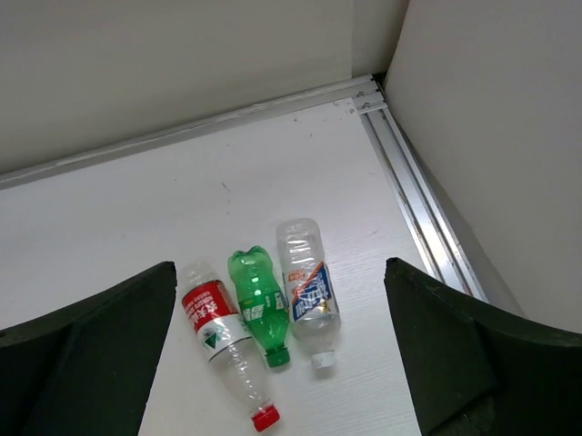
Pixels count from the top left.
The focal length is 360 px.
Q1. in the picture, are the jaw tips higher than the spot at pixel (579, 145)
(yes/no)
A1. No.

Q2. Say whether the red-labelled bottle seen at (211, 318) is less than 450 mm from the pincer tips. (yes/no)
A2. Yes.

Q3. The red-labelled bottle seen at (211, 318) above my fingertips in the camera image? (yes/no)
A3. No.

